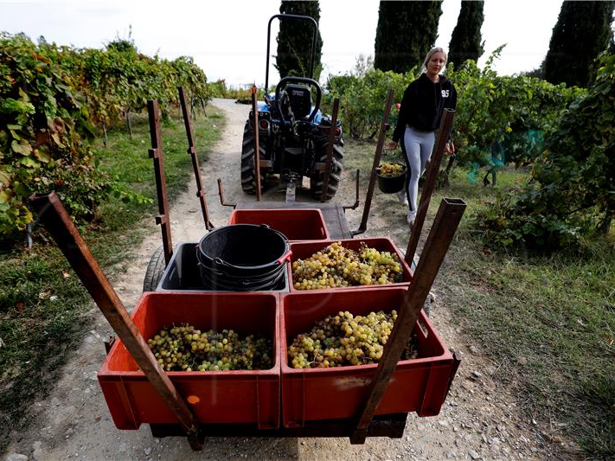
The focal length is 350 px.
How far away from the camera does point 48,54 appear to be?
4.69 meters

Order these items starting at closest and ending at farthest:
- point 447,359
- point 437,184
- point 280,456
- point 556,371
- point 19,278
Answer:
point 447,359, point 280,456, point 556,371, point 19,278, point 437,184

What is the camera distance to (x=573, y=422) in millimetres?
2322

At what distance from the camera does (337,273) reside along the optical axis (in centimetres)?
236

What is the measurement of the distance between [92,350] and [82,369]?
18 cm

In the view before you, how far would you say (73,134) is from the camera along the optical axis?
12.1 feet

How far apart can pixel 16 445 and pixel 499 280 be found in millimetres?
4172

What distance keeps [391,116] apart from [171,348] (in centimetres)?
909

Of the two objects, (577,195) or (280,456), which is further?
(577,195)

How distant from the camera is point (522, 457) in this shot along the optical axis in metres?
2.14

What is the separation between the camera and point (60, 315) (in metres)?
2.91

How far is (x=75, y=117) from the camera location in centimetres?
369

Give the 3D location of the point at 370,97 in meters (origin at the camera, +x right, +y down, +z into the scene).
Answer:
(1.78, -3.77, 10.01)

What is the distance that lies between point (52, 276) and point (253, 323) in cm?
253

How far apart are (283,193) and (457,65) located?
18983 millimetres

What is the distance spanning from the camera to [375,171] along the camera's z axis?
331 cm

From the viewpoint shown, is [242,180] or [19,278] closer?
[19,278]

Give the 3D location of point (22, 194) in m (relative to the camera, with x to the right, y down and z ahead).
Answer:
(-2.73, -0.35, 3.26)

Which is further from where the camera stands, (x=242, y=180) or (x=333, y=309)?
(x=242, y=180)

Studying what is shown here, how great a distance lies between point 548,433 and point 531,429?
93 mm

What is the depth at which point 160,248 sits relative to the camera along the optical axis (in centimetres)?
292

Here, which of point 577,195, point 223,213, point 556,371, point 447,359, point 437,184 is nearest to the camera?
point 447,359

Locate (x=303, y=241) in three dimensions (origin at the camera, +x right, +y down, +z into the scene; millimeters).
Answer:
(-35, 84, 2620)
